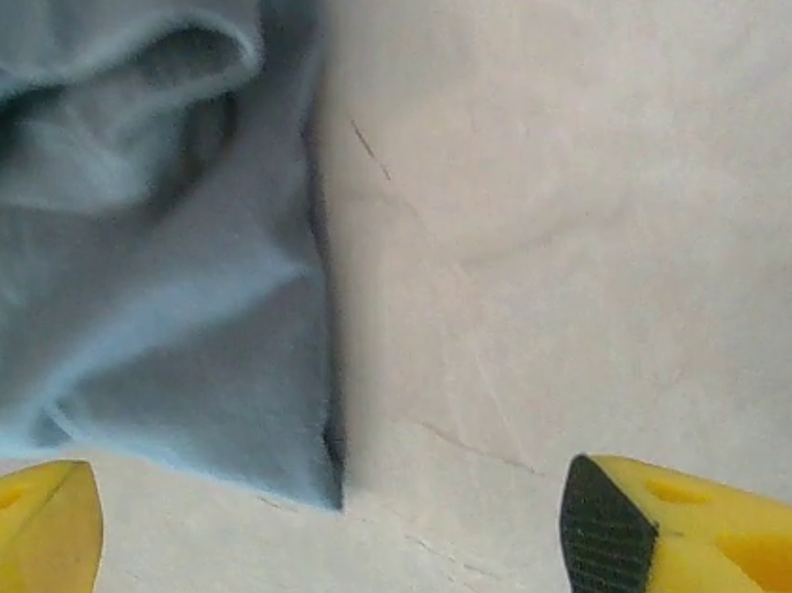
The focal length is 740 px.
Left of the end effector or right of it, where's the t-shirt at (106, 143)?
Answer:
left
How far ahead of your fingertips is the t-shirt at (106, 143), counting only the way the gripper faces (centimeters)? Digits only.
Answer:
11.0
